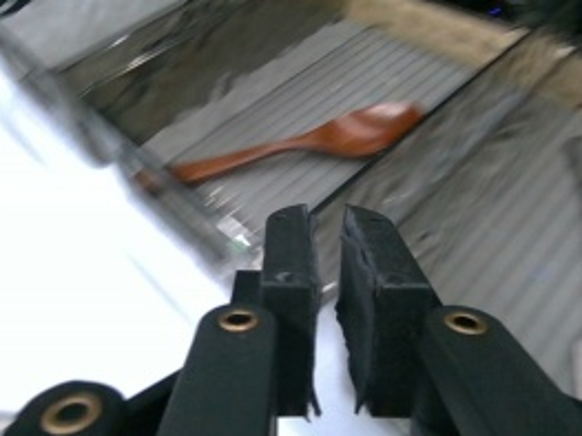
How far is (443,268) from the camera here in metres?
0.25

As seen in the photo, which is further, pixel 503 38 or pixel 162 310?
pixel 503 38

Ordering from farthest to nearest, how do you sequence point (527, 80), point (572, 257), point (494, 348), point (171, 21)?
point (171, 21) > point (527, 80) > point (572, 257) > point (494, 348)

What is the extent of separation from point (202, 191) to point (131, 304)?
82 millimetres

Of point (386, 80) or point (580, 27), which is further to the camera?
point (386, 80)

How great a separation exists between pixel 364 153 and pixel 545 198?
0.341 feet

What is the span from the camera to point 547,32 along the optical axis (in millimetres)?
258

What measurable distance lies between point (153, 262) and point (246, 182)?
0.07 meters

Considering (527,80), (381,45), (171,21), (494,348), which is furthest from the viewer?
(381,45)

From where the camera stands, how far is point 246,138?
32.8 cm

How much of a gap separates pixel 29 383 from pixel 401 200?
205mm

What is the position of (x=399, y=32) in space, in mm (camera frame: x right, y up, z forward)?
(87, 149, 385)

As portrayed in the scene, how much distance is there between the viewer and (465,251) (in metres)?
0.26

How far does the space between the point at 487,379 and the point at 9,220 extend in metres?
0.32

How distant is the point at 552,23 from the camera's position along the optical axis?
0.26 m

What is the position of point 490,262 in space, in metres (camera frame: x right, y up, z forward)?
(0.102, -0.023, 0.250)

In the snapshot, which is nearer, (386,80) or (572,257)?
(572,257)

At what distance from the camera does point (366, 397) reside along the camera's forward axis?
0.08m

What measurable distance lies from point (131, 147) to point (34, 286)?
0.11 m

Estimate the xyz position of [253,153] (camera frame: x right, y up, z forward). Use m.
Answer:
(-0.024, 0.040, 0.300)

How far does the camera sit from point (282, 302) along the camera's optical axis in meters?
0.07

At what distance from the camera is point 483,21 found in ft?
1.12

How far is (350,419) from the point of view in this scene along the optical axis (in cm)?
20.8
